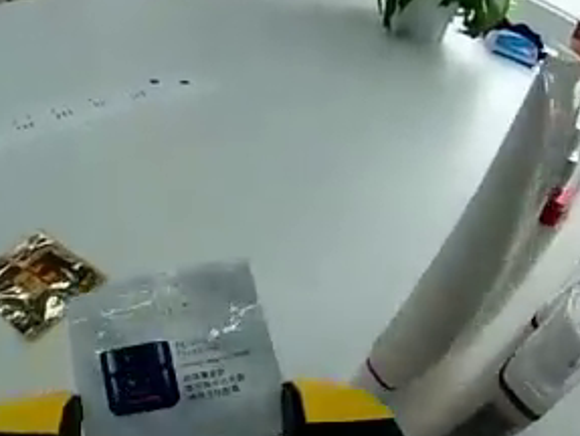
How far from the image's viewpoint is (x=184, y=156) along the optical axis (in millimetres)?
352

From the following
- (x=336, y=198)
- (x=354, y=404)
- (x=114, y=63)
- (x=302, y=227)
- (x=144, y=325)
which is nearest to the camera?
(x=354, y=404)

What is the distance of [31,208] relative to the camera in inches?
10.54

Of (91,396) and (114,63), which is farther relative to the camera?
(114,63)

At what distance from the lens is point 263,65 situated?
541 millimetres

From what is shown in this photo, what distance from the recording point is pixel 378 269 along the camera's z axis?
298 millimetres

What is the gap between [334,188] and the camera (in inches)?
14.11

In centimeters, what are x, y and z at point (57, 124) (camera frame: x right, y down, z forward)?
(-21.7, -9.0, 35.4)

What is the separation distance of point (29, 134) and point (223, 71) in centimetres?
25.3

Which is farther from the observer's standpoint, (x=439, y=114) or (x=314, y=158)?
(x=439, y=114)

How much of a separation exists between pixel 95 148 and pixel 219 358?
0.913 feet

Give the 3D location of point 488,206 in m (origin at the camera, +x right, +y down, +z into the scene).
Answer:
(0.064, -0.003, 0.125)

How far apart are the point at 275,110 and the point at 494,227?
1.145 ft

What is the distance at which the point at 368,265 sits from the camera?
0.299 metres

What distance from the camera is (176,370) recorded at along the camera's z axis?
11.8cm

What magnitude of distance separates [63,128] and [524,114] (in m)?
0.375

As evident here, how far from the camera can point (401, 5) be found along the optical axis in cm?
77.4

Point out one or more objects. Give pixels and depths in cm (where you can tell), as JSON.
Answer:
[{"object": "clear sachet", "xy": [172, 358]}, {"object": "white table", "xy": [201, 156], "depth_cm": 35.6}]
